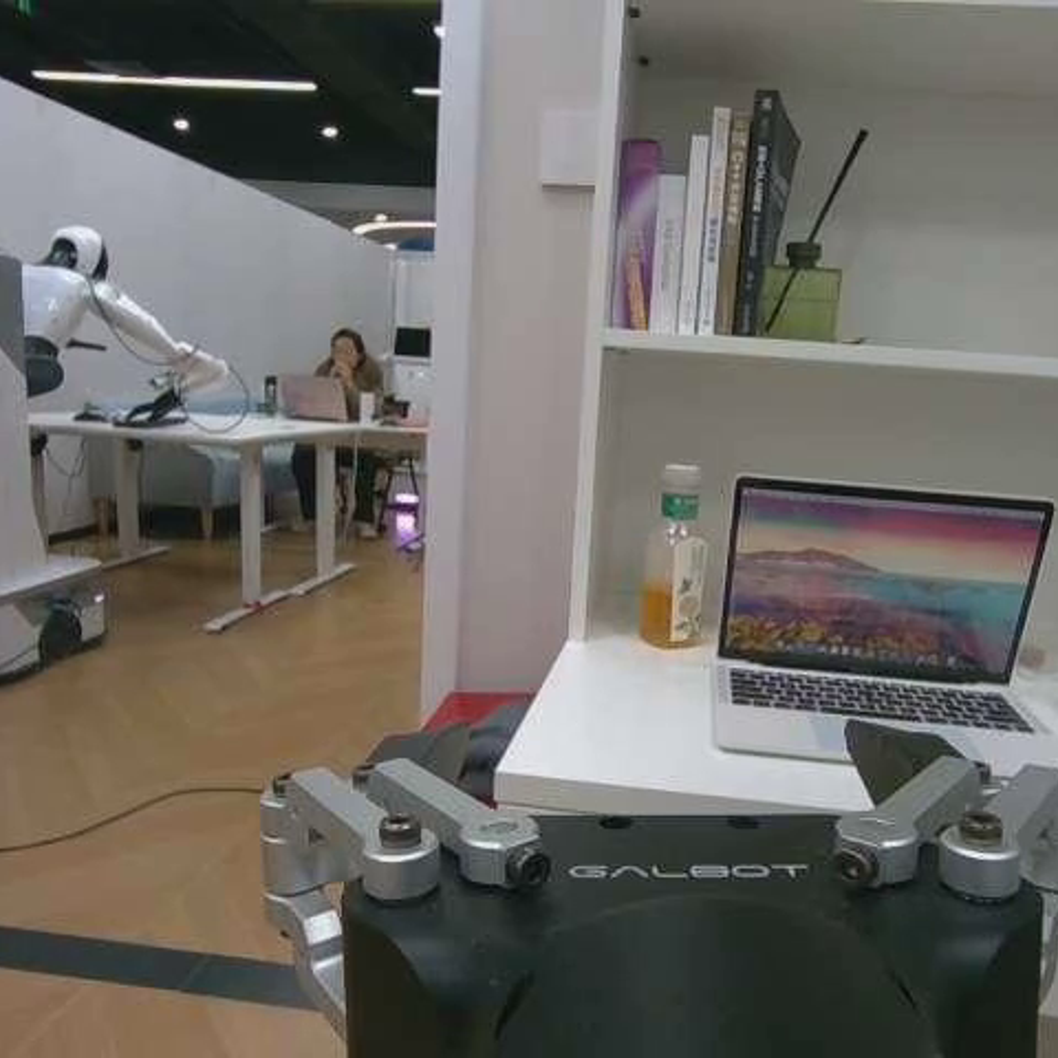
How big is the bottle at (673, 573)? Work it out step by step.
True span ≈ 20.3 cm
Endpoints: (667, 647), (683, 465)
Span in pixels = √((683 - 667)² + (647 - 465)²) = 183 px
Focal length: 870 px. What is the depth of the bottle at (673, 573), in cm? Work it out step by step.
Depth = focal length × true span / span in pixels = 870 × 20.3 / 183 = 96.5 cm
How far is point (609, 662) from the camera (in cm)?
91.9
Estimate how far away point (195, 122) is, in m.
5.93
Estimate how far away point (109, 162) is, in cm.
460.7
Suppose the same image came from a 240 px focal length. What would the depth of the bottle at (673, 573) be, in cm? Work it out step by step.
Depth = focal length × true span / span in pixels = 240 × 20.3 / 183 = 26.6 cm
